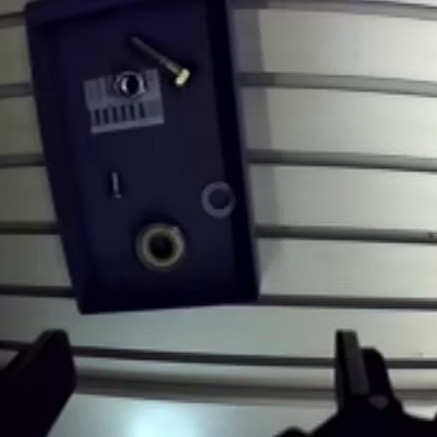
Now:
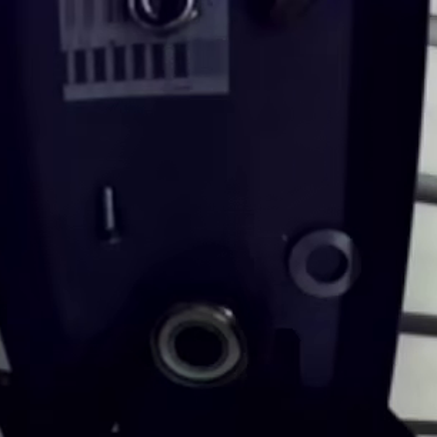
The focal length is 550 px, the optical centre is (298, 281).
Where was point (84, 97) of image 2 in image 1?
[100, 131]
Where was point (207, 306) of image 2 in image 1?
[164, 224]
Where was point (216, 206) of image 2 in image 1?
[164, 176]
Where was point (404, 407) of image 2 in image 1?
[283, 285]
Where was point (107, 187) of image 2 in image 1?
[114, 172]
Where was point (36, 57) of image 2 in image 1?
[76, 114]
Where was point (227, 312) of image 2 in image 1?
[175, 227]
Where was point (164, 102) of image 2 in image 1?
[136, 130]
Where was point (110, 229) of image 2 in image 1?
[116, 191]
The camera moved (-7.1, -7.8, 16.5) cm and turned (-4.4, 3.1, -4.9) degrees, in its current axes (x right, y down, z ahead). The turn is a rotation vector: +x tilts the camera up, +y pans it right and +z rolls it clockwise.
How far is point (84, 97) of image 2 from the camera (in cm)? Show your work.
Same point in image 1: (100, 131)
Lens distortion: too large to triangulate
Depth by eye ~ 14.7 cm
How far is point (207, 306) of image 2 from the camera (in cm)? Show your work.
Same point in image 1: (164, 224)
Lens distortion: small
Without the rotation = (164, 224) rotated by (4.4, -3.1, 4.9) degrees = (138, 167)
Disparity in y = 167 - 306 = -139 px
Pixels from centre = 167 - 281 = -114 px
Depth = (focal length * move down - pixels from centre * move ahead) / disparity = (550 * (-7.8) - (-114) * 16.5) / (-139) = (-4290 - (-1881)) / (-139) = -2409 / (-139) = 17.3 cm
